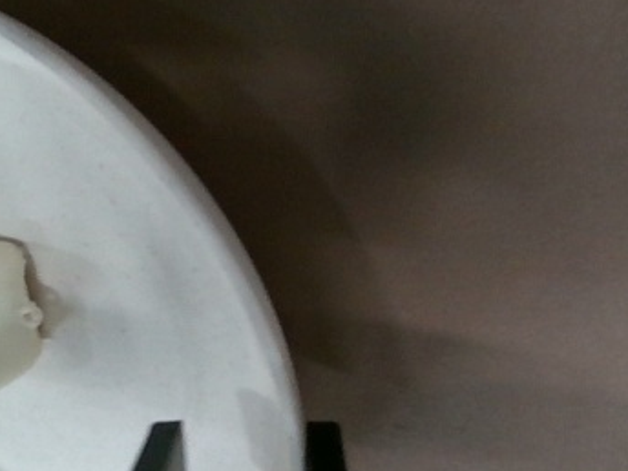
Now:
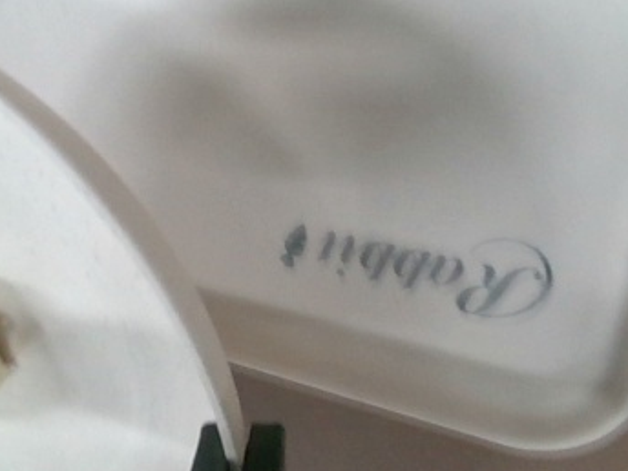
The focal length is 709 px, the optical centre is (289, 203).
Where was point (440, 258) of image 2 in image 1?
out of view
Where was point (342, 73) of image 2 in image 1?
out of view
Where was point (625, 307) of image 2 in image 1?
out of view
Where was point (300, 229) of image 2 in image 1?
out of view
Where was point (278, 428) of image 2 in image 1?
on the gripper
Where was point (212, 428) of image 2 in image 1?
on the gripper
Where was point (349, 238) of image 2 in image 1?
out of view
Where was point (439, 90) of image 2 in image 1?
out of view
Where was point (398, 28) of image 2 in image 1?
out of view
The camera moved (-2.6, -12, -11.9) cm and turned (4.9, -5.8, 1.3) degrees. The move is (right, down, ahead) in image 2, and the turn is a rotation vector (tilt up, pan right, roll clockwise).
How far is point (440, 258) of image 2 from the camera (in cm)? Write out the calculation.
Match in image 1: out of view, so can't triangulate
Estimated depth ≈ 21.7 cm
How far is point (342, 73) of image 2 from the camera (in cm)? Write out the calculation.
Match in image 1: out of view, so can't triangulate
Estimated depth ≈ 21.2 cm
